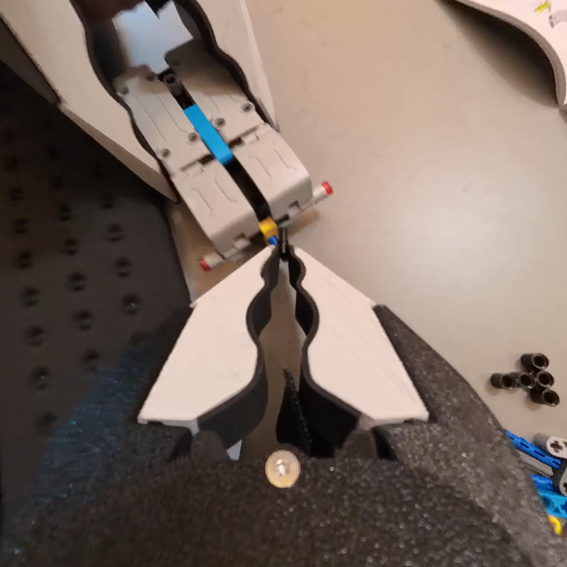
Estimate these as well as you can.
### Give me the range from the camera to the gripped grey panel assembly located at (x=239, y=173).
152 mm

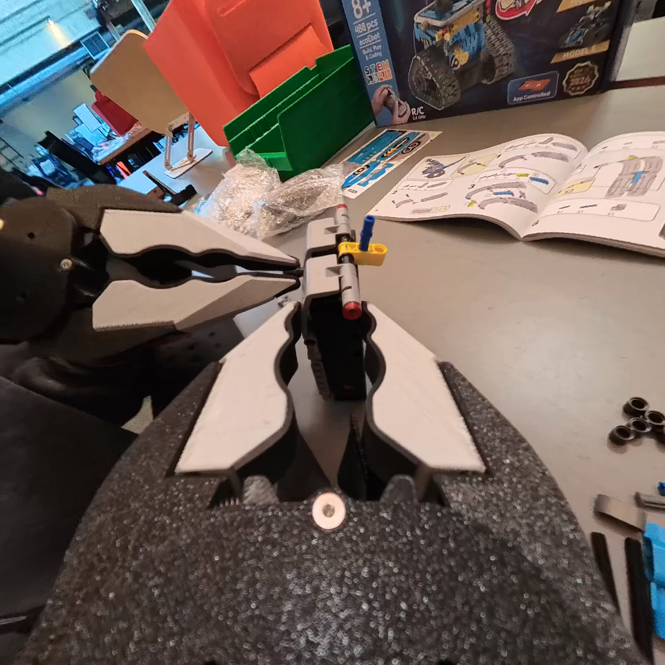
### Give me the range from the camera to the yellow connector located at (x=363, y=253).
133 mm

